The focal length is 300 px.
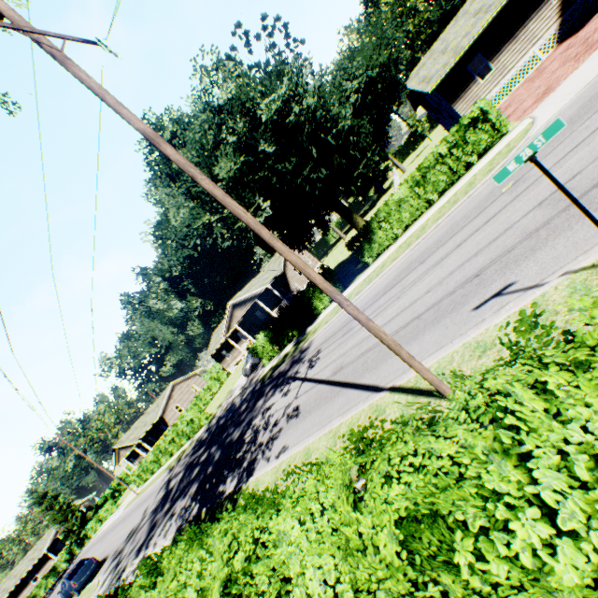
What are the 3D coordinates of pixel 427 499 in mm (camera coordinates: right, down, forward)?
(836, 1304, 1945)

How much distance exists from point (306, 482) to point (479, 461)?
2.19 meters

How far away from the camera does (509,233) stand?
786 cm

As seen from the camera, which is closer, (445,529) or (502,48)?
(445,529)

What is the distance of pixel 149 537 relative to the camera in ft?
54.6

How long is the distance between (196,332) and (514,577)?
63.8 m

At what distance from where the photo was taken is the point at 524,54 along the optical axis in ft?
65.3

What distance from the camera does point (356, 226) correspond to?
64.8 feet

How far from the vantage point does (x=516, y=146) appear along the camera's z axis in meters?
11.9

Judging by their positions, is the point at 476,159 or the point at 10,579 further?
the point at 10,579

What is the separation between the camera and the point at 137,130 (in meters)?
4.71

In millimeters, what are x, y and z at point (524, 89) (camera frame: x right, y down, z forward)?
(13844, -12869, 18344)

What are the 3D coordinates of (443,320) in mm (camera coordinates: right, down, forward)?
(3640, 554, 7539)

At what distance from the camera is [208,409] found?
38.7 metres

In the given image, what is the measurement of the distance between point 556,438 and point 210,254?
56.7 metres

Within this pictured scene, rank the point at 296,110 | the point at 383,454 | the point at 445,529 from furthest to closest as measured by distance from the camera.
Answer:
the point at 296,110, the point at 383,454, the point at 445,529

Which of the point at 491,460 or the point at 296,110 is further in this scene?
the point at 296,110

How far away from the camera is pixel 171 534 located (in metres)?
13.7

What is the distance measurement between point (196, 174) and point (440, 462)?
194 inches

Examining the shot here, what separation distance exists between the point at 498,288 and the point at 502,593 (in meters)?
5.98

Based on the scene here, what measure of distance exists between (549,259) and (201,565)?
26.4 feet

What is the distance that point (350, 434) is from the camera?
339 centimetres

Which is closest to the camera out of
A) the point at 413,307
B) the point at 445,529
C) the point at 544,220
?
the point at 445,529
